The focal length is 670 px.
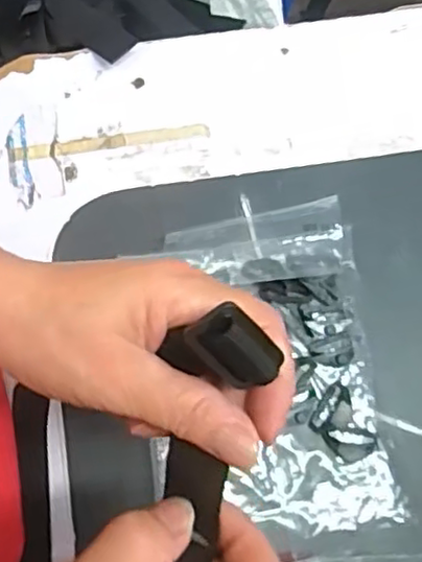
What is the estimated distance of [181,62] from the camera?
0.453 metres

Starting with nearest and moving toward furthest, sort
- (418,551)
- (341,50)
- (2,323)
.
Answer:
(2,323) → (418,551) → (341,50)

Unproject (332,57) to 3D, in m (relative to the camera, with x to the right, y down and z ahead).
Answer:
(0.085, -0.155, 0.462)

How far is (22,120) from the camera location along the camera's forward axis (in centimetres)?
43.2

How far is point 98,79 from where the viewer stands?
0.445m

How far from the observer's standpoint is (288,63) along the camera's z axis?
0.461 m

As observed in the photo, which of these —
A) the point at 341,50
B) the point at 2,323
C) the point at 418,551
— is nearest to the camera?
the point at 2,323

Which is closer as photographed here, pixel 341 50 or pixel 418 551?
pixel 418 551

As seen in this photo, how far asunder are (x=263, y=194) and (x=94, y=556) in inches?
9.91

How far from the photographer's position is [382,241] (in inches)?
17.06

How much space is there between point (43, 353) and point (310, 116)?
0.281 m

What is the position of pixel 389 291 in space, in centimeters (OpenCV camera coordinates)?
(10.5, 0.4, 42.9)

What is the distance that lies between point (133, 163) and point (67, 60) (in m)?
0.091

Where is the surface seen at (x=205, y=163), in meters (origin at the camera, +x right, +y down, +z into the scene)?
(-0.004, -0.077, 0.438)

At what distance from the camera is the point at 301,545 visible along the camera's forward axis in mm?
386

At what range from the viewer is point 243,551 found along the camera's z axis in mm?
266

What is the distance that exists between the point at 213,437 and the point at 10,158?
0.253m

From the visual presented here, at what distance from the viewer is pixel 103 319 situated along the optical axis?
0.813 ft

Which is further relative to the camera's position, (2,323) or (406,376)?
(406,376)

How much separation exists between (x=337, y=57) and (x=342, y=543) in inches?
11.63

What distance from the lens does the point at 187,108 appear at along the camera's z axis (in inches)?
17.55

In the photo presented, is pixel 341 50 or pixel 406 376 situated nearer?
pixel 406 376

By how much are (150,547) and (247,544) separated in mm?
36
